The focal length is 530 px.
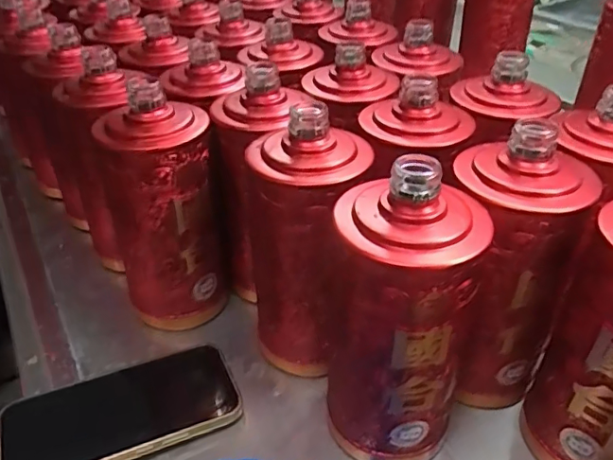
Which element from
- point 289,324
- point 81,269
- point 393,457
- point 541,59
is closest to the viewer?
point 393,457

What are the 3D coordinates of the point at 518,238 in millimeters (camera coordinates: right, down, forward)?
(123, 5, 308)

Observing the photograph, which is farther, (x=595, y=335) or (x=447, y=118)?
(x=447, y=118)

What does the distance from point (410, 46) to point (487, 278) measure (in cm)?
28.9

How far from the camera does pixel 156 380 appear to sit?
415mm

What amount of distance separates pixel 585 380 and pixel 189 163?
28.9 cm

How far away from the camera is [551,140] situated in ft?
1.020

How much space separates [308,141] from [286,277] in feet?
0.311

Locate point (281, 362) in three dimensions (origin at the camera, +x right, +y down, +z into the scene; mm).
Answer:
(-19, 102, 411)

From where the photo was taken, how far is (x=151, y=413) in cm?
42.1

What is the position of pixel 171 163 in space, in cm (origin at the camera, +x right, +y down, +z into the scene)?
(-9.5, -4.7, 37.4)

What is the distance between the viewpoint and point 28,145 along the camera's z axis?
2.117 ft

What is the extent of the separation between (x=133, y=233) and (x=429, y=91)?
0.245m

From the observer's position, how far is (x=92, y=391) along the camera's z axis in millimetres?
401

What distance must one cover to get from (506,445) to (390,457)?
0.281 feet

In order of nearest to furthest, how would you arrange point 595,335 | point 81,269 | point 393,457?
point 595,335
point 393,457
point 81,269

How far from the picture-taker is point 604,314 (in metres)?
0.285

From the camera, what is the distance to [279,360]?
0.410 meters

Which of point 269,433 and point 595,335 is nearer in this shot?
point 595,335

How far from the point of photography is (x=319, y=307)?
0.368 metres

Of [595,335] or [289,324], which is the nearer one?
[595,335]

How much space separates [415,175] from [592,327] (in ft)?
0.437

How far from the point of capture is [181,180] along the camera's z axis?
387 millimetres
